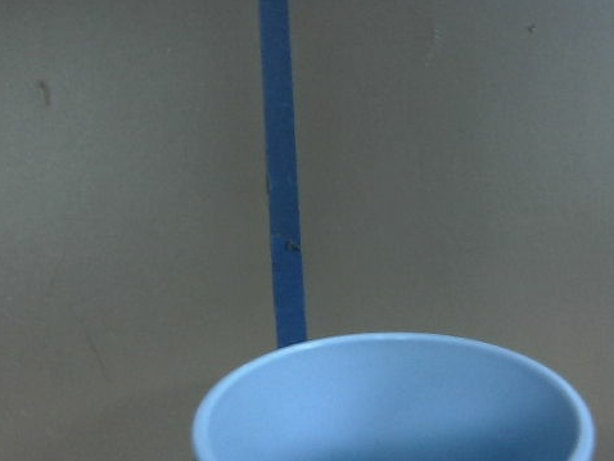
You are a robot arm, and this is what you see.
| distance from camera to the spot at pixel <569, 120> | 21.4 cm |
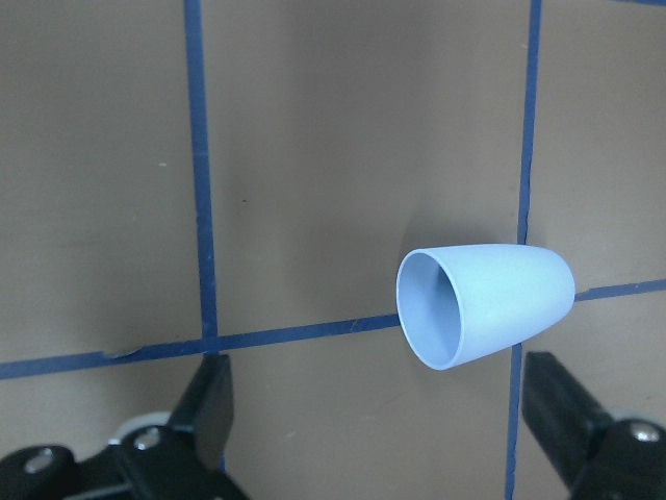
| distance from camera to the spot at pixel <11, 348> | 28.2 cm |
